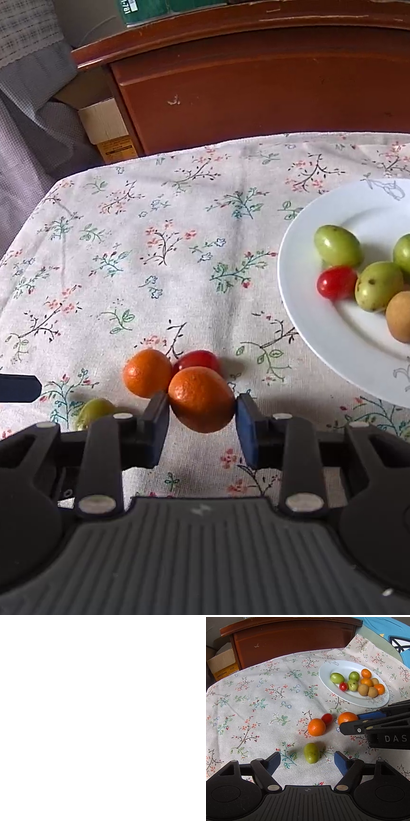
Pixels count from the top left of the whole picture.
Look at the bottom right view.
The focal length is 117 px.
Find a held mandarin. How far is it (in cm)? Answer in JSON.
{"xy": [347, 718], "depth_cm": 16.7}
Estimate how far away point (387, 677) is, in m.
0.33
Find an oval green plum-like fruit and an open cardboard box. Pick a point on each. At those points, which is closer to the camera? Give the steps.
Oval green plum-like fruit: pixel (311, 752), depth: about 16.3 cm
Open cardboard box: pixel (223, 664), depth: about 33.4 cm
Compare the depths: 16.3 < 33.4
Closer: oval green plum-like fruit
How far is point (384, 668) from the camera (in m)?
0.32
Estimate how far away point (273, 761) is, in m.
0.12
